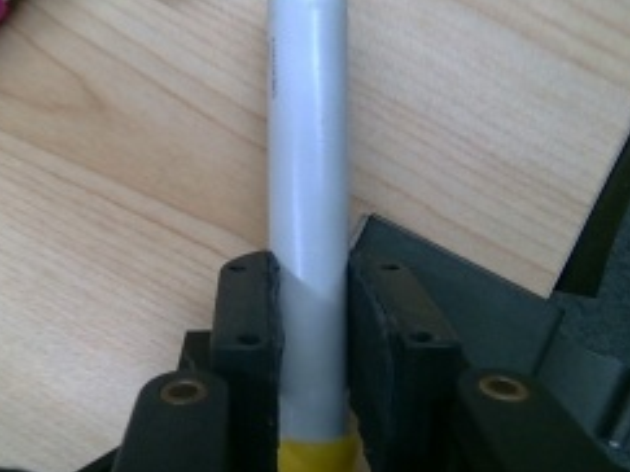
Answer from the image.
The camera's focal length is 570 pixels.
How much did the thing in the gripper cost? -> I can't tell what it cost from the photo.
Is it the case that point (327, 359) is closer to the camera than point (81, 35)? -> yep
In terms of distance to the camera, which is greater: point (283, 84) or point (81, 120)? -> point (81, 120)
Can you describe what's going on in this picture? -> A gripper is holding a pale, marker-like cylinder with a yellow end between its two fingers. Behind it is a light surface with a wood-grain pattern, with a dark flat piece to the right. A bit of something pinkish shows in the top left corner.
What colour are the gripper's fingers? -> The gripper's fingers are black.
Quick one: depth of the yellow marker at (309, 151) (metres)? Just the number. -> 0.087
